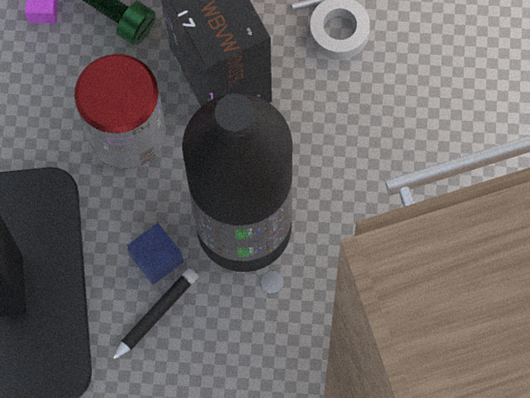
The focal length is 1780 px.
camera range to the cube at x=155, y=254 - 160 centimetres
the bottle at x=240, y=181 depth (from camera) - 139 centimetres
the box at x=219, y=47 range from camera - 152 centimetres
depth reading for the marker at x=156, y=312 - 160 centimetres
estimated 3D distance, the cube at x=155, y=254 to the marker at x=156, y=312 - 5 centimetres
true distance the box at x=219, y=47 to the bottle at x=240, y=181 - 17 centimetres
